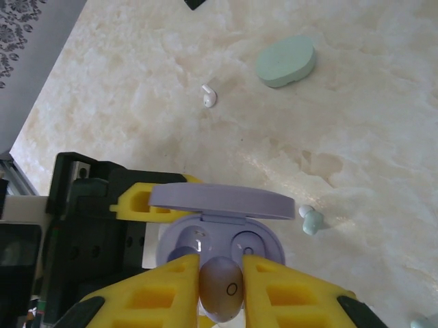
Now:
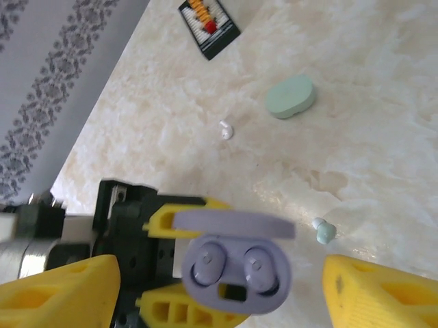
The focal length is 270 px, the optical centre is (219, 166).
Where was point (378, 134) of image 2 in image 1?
[382, 114]
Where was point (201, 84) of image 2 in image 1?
[182, 39]
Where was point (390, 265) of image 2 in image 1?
[379, 262]
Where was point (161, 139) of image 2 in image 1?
[134, 101]
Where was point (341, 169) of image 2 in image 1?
[336, 152]
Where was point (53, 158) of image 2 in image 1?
[11, 115]
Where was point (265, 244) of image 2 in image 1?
moved
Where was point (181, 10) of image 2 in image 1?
out of view
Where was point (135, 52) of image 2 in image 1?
out of view
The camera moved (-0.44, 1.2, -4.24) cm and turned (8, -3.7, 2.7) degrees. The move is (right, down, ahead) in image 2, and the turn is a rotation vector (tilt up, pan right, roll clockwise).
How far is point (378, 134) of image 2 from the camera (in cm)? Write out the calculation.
Match in image 1: (382, 114)
Lens distortion: small
Without the rotation = (382, 114) rotated by (-8, 3.7, -2.7) degrees = (401, 143)
Shift in x = 401 - 378 = 23 px
Pixels from centre = 401 - 219 = 182 px
Depth = (focal length × move right - pixels from centre × move ahead) / shift = (270 × (-0.44) - 182 × (-4.24)) / 23 = (-118.8 - (-771.68)) / 23 = 652.88 / 23 = 28.4 cm
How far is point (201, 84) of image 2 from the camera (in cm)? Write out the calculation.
Match in image 1: (182, 39)
Lens distortion: small
Without the rotation = (182, 39) rotated by (-8, 3.7, -2.7) degrees = (196, 85)
Shift in x = 196 - 201 = -5 px, too small to triangulate
Depth ≈ 43.1 cm
